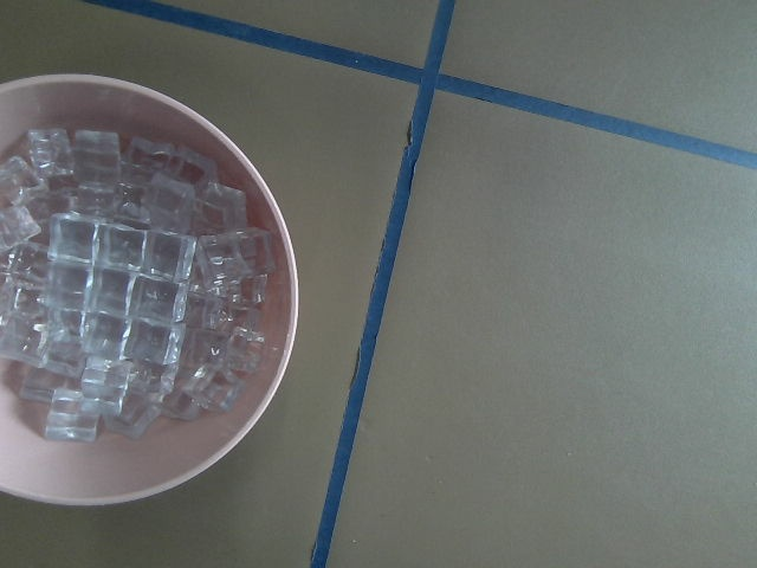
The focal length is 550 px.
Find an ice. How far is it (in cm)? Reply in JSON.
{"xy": [51, 154], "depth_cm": 29.1}
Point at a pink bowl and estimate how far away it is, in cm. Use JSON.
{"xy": [111, 470], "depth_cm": 28.4}
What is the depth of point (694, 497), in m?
0.384
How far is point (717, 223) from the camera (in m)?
0.369
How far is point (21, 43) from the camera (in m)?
0.333
